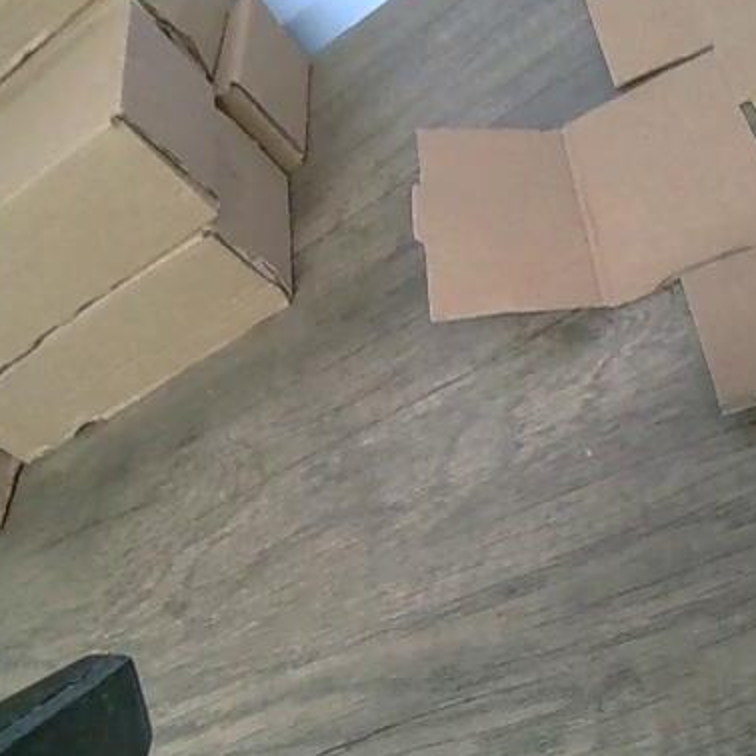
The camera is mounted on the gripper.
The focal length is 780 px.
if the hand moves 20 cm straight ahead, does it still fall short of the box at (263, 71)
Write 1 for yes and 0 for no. 1
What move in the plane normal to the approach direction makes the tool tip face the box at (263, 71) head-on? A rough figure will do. 12 cm to the left / 7 cm up.
